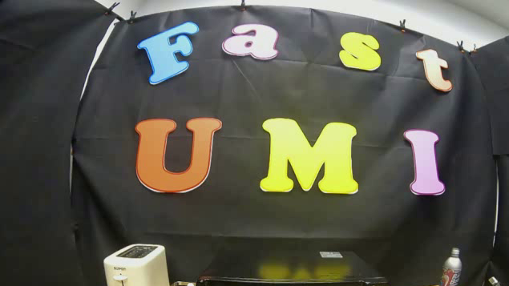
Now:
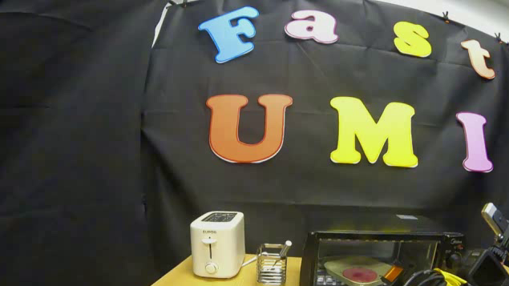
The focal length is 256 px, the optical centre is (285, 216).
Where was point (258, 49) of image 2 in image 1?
[193, 68]
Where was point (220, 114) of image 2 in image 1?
[148, 141]
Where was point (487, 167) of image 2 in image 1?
[438, 189]
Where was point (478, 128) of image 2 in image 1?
[428, 147]
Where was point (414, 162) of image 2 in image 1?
[353, 188]
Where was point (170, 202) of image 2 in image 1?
[100, 231]
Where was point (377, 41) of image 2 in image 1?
[321, 55]
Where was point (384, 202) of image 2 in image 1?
[319, 232]
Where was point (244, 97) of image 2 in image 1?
[173, 121]
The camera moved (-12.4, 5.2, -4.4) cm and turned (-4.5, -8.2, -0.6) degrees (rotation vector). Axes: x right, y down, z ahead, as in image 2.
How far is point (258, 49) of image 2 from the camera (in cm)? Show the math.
In image 1: (193, 68)
Lens distortion: too large to triangulate
Depth ≈ 80.4 cm
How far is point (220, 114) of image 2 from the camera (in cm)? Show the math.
In image 1: (148, 141)
Lens distortion: too large to triangulate
Depth ≈ 84.0 cm
